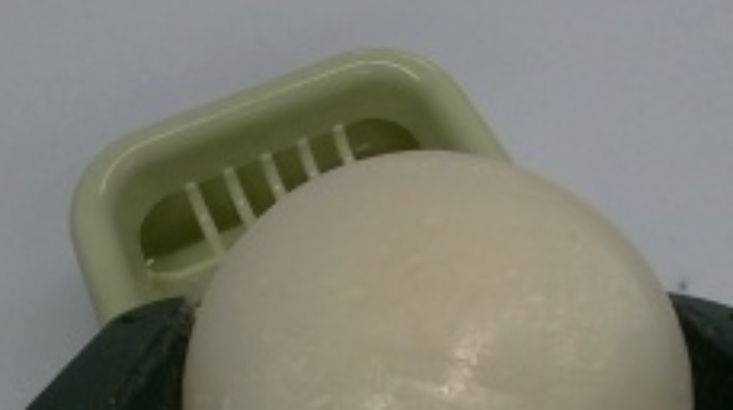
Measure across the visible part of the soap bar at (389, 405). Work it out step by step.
Physical size: about 6.0 cm
Opposite edges: (184, 405), (689, 405)
Size in the image = 689 - 184 = 505 px
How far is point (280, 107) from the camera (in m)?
0.149
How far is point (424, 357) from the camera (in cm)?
7.6
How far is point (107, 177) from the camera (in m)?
0.139
